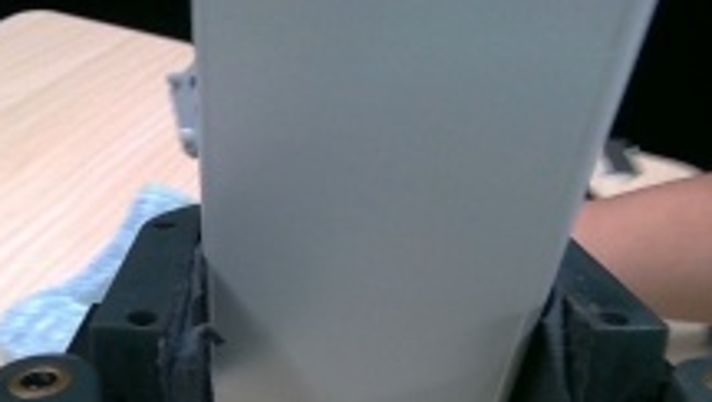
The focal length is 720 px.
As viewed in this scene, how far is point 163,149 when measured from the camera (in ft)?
1.575

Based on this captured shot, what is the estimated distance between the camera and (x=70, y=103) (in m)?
0.522

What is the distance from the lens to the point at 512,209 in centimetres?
7.8

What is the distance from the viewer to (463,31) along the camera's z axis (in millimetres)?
68

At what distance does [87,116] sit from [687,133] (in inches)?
25.10

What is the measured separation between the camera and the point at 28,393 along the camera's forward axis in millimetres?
65

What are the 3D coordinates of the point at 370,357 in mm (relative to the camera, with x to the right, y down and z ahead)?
(2, 20, 92)

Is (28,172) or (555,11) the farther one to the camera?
(28,172)

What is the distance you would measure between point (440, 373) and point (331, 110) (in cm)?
3.8

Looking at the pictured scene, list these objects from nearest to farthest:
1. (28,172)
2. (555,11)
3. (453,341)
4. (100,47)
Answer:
(555,11) → (453,341) → (28,172) → (100,47)

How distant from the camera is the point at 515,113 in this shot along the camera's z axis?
0.237ft

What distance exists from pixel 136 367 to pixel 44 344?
0.893ft

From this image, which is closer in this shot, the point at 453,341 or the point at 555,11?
the point at 555,11

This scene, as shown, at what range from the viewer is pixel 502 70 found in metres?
0.070

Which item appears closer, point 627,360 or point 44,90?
point 627,360

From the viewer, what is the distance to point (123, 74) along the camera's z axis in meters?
0.564

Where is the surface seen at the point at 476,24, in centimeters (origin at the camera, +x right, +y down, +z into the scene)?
(1.1, -1.6, 6.8)

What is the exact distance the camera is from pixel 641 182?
0.498 metres

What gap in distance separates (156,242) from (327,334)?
0.084ft

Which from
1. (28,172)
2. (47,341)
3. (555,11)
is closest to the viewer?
(555,11)

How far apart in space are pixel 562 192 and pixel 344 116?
0.078 feet

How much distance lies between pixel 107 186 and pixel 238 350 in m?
0.377

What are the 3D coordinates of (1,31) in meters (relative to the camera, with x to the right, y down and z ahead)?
(-0.317, -0.153, 0.618)
